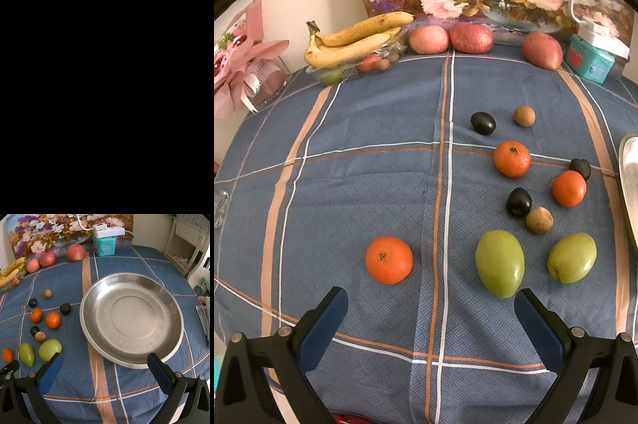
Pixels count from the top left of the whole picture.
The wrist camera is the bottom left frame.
camera-to-point x=110, y=380 distance: 6 inches
the steel dish seen at x=131, y=317 distance from lens: 9 inches
point x=48, y=311 camera distance: 9 inches
